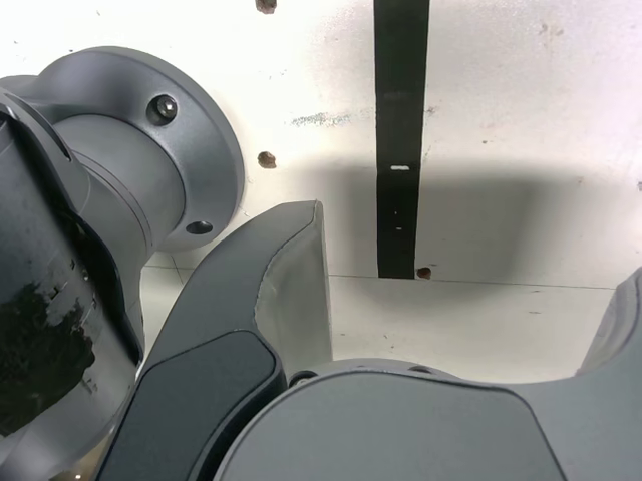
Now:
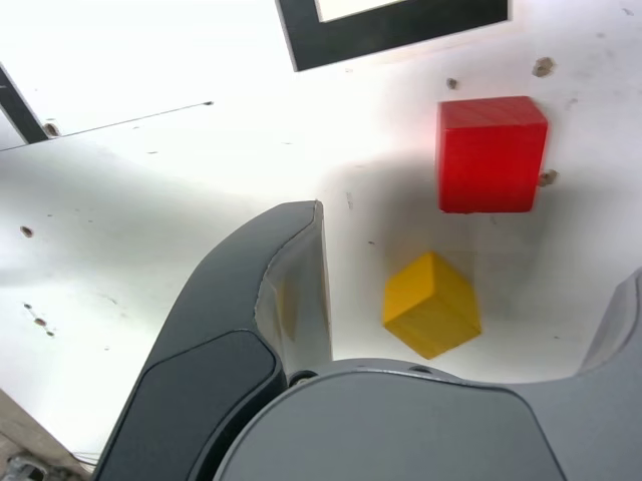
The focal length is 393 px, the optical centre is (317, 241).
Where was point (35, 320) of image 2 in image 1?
hidden
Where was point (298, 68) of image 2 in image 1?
out of view
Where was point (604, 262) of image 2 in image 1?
out of view
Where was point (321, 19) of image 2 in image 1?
out of view
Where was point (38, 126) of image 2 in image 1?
[410, 267]
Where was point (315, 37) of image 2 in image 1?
out of view
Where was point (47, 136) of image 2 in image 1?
[413, 276]
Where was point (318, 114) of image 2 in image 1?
out of view
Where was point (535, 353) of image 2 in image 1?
out of view
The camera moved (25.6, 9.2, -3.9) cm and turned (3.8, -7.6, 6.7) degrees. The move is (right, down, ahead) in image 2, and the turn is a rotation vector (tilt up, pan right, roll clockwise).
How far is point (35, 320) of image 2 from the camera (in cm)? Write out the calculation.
In image 1: hidden, so can't triangulate
Depth by eye ≈ 37.3 cm
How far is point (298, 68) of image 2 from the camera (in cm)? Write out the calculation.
In image 1: out of view, so can't triangulate
Depth by eye ≈ 19.4 cm
